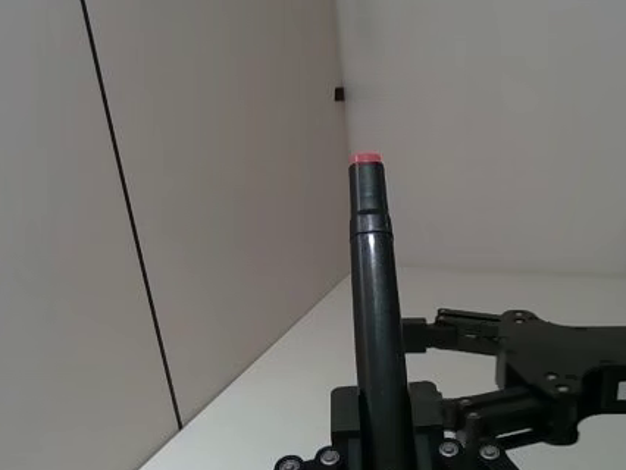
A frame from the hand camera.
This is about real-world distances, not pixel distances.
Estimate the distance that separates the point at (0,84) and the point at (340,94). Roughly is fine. Looks like 0.48 meters.
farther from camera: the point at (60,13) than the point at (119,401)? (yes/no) No.
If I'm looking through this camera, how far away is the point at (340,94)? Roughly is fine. Roughly 0.78 meters.
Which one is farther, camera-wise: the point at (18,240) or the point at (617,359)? Probably the point at (18,240).
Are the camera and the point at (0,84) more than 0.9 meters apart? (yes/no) No.
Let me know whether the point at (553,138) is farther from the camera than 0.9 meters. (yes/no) No.
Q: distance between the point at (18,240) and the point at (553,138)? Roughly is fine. ~0.59 meters
